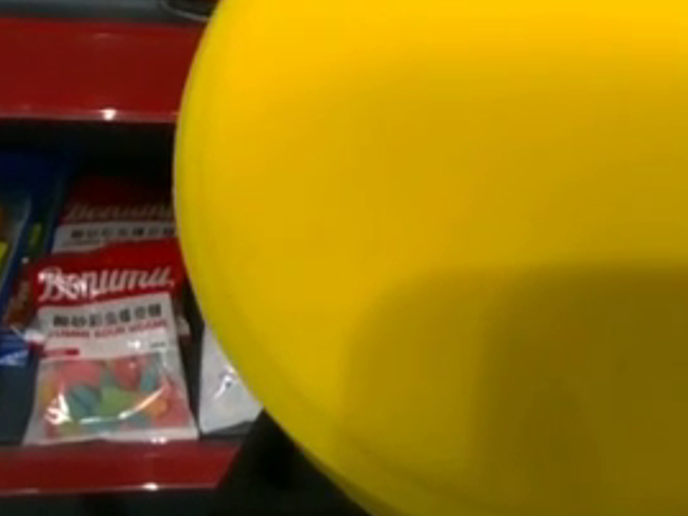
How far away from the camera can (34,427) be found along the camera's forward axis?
2.336 ft

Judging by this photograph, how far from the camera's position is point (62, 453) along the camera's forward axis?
0.706m

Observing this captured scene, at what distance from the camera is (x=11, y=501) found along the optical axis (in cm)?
107.7

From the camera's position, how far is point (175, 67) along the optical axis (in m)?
0.369

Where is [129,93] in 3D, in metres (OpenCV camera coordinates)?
(-0.085, -0.068, 0.373)

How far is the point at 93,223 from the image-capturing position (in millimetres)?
801

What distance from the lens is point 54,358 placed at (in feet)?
2.380

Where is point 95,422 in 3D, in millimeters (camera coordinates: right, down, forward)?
(-187, 129, 707)

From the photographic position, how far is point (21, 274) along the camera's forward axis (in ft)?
2.549

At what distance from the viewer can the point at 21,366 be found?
737 millimetres

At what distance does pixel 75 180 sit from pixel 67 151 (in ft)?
0.095

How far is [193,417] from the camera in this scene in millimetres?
713

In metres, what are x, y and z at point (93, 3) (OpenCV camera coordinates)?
(-0.097, -0.102, 0.367)
